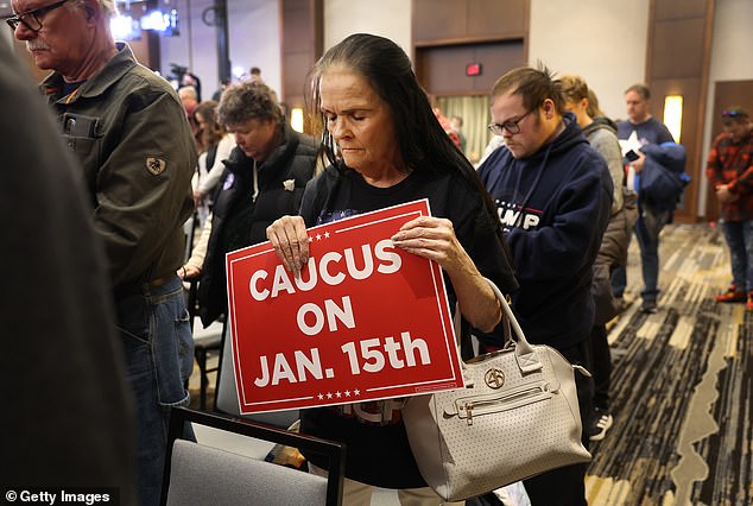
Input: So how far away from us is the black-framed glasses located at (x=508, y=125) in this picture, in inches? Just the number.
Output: 105.4
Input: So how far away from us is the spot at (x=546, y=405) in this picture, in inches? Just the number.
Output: 80.4
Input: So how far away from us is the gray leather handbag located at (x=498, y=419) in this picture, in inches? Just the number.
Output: 78.9
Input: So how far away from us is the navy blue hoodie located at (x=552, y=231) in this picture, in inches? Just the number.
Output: 102.7
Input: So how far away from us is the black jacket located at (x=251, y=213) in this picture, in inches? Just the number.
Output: 129.2
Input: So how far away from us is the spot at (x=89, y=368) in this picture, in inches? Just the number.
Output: 49.4
